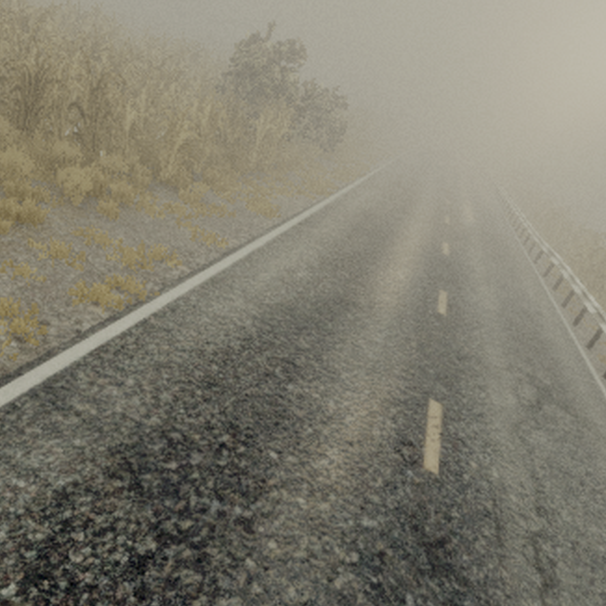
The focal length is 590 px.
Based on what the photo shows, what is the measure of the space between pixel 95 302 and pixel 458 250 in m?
13.6

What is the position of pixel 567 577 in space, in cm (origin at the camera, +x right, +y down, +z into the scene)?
(248, 256, 524)

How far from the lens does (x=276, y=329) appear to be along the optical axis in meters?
7.79

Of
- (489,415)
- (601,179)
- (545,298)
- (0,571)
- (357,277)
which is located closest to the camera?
(0,571)

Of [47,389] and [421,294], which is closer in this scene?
[47,389]

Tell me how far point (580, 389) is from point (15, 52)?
40.9ft

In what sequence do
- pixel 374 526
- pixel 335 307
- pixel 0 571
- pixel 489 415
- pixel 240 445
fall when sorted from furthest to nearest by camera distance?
pixel 335 307 → pixel 489 415 → pixel 240 445 → pixel 374 526 → pixel 0 571

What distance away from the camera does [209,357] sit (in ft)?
21.1

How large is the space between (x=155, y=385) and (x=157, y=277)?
309 cm

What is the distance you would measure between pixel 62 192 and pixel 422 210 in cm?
1541

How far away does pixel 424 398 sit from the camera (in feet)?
24.9

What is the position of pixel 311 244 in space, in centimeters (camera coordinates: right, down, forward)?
(16, -110, 1249)

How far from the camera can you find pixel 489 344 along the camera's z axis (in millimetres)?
10980

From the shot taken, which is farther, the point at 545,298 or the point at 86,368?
the point at 545,298

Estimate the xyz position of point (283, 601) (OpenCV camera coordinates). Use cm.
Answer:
(-13, 198, 367)

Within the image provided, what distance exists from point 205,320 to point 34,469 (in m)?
3.49

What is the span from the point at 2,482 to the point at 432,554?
3355 mm

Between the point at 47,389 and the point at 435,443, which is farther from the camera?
the point at 435,443

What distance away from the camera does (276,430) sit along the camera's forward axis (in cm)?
556

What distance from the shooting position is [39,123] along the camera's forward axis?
11.5 metres

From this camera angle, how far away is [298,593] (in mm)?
3778

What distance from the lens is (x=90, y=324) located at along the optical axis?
6.45 m
